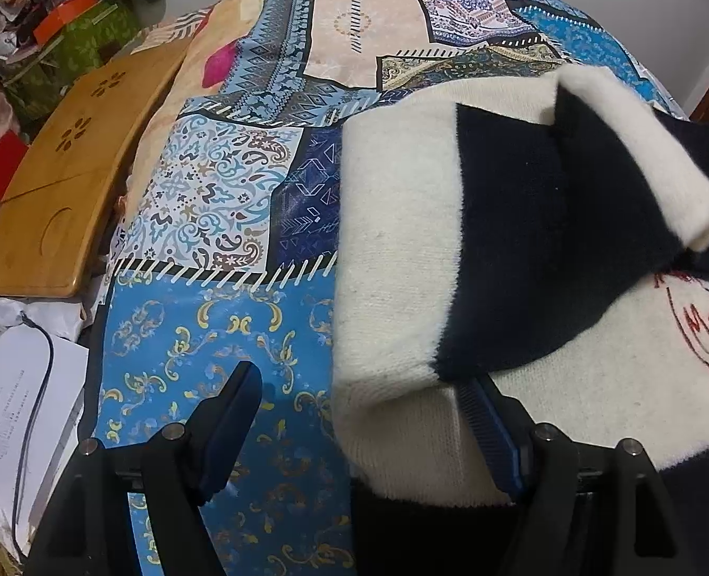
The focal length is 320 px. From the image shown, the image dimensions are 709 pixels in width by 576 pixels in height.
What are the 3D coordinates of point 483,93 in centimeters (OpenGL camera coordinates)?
(8.3, 12.6, -17.0)

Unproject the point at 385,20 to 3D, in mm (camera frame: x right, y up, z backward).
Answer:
(43, 385, -347)

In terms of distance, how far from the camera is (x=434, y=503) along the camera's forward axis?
0.088 meters

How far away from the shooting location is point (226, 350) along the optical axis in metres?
0.163

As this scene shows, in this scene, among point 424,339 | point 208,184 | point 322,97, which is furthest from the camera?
point 322,97

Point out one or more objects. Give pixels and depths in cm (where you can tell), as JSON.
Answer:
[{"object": "wooden lap tray", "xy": [59, 190]}, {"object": "cable", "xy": [47, 373]}, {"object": "patchwork bedspread", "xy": [222, 190], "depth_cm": 20.1}]

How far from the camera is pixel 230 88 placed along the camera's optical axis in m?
0.287

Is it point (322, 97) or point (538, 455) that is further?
point (322, 97)

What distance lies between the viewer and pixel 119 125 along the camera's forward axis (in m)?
0.319

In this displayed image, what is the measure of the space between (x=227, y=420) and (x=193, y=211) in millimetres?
157

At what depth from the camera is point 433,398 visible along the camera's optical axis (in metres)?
0.102

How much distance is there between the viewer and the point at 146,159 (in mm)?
247

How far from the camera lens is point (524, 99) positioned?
16.5 cm

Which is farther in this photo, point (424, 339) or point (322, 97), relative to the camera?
point (322, 97)

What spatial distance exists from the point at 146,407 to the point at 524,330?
0.195 meters

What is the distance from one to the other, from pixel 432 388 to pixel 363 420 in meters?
0.025

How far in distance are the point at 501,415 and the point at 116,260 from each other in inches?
9.22

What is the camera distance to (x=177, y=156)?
0.200 meters
